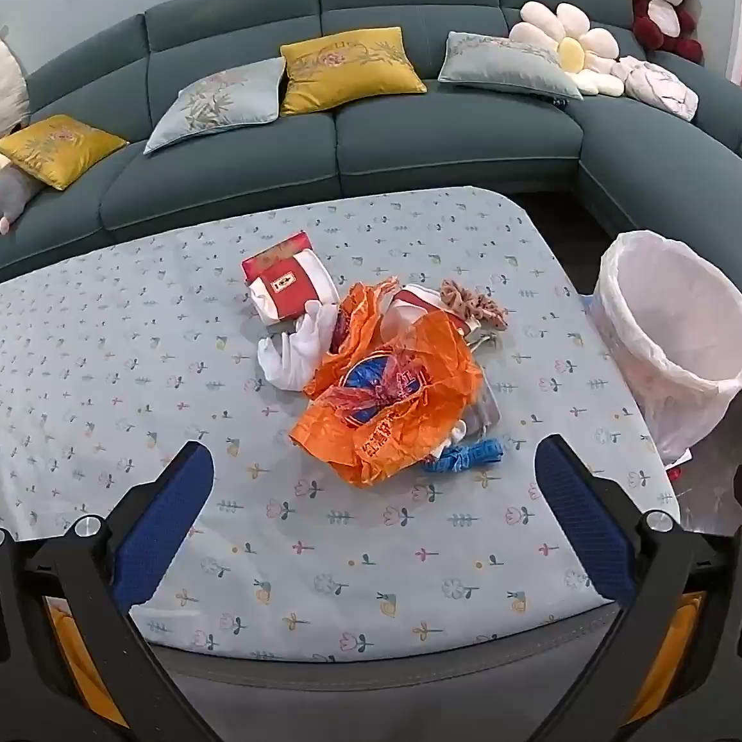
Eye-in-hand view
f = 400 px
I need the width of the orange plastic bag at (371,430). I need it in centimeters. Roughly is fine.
9 cm
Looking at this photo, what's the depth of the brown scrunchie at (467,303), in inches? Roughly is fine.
14 in
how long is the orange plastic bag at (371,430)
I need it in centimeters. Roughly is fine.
14 cm
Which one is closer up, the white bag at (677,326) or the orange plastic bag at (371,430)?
the orange plastic bag
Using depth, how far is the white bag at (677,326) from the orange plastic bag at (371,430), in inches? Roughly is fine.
21 in
